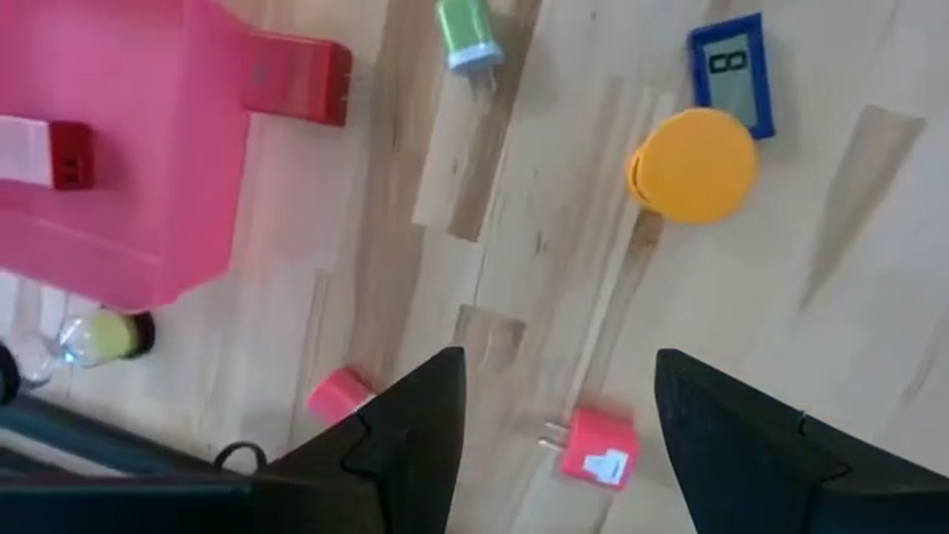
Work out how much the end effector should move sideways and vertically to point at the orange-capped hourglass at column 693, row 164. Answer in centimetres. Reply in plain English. For the TCP to aim directly at the orange-capped hourglass at column 693, row 164, the required in-plane correction is 6.0 cm right and 3.3 cm up.
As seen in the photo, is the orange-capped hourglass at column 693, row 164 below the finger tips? No.
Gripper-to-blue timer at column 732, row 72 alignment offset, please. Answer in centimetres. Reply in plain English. Depth aside, aligning with the blue timer at column 732, row 72 needs a move of 10.6 cm right and 7.1 cm up.
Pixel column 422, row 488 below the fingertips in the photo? Yes.
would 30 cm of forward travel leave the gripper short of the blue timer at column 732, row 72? No
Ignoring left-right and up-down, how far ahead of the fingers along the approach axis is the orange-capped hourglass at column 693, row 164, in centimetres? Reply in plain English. Along the gripper's pointing direction, the orange-capped hourglass at column 693, row 164 lies ahead of the fingertips by 10.7 cm.
